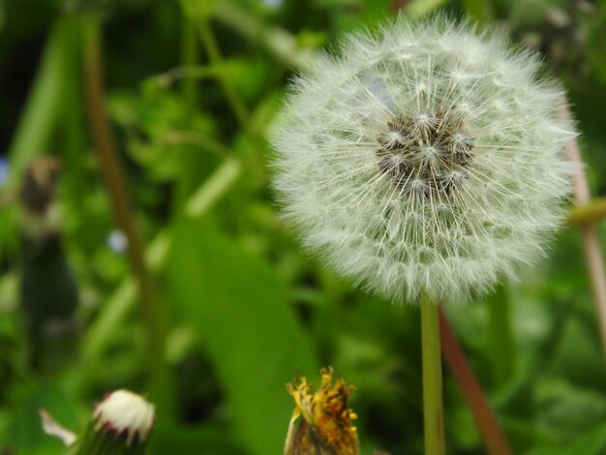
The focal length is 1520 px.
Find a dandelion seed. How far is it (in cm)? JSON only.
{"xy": [423, 159], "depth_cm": 21.5}
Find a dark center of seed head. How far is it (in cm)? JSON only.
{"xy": [425, 154], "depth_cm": 21.4}
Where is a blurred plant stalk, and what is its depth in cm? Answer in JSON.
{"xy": [123, 206], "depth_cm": 34.7}
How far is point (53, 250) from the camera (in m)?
0.325
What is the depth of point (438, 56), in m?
0.227
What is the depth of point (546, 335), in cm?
35.6
